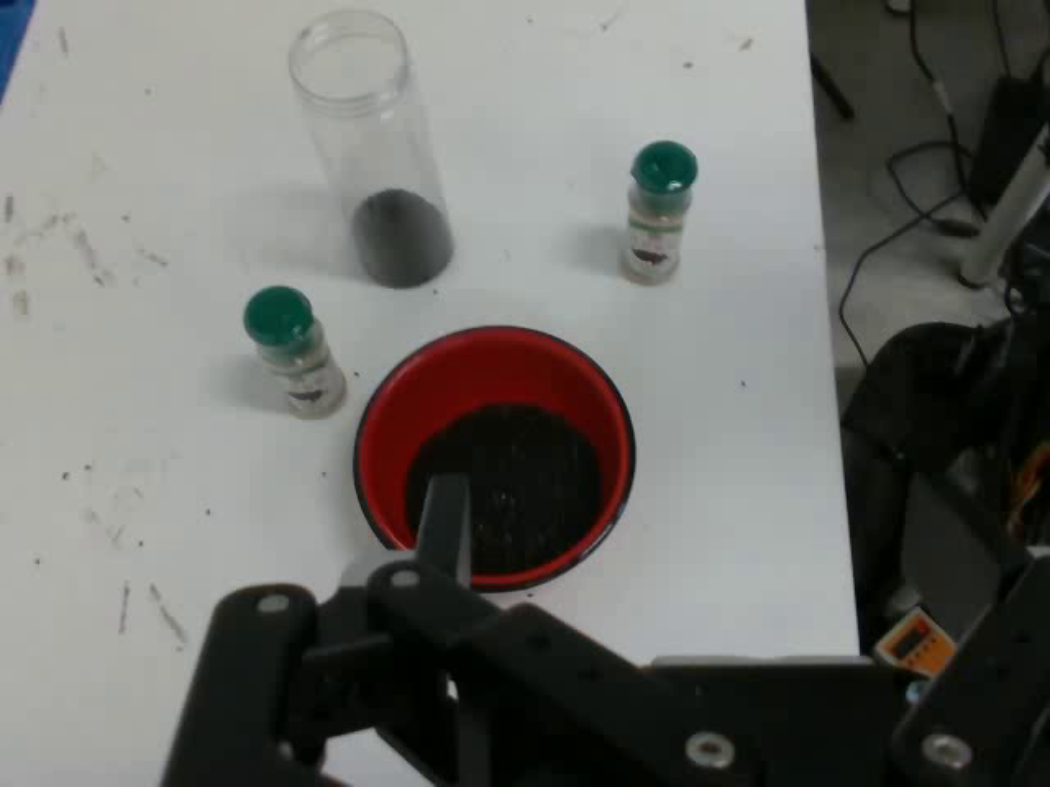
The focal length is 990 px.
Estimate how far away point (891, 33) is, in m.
1.401
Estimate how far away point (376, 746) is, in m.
0.527
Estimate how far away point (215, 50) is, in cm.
75.8
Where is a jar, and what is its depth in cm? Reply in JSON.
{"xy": [665, 164], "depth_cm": 56.1}
